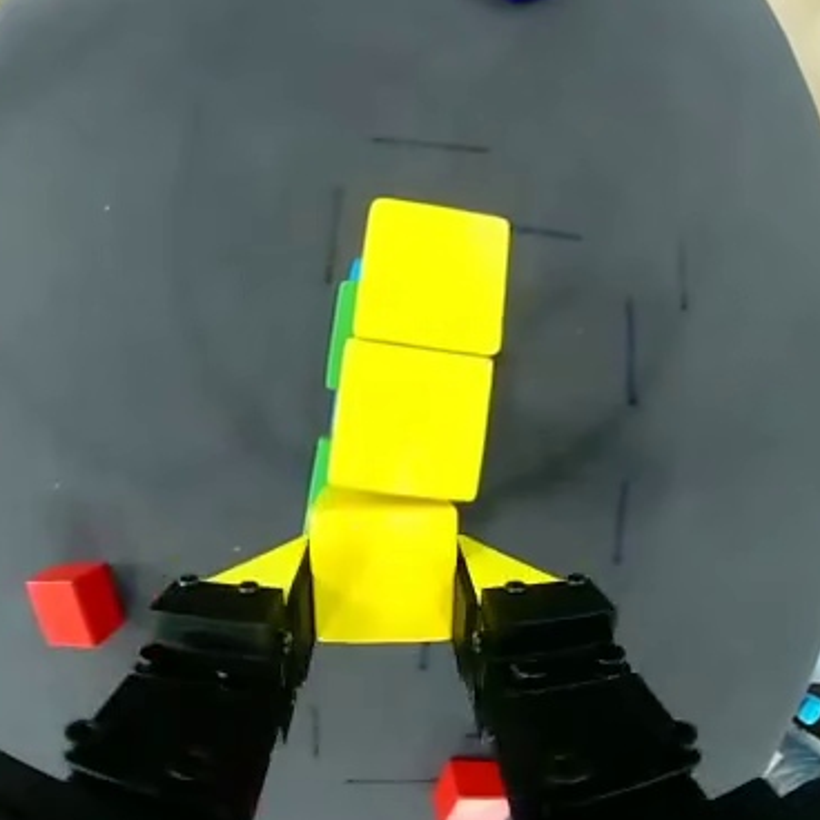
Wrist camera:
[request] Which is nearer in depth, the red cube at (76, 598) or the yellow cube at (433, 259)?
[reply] The yellow cube
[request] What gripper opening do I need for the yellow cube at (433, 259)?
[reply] 3.0 centimetres
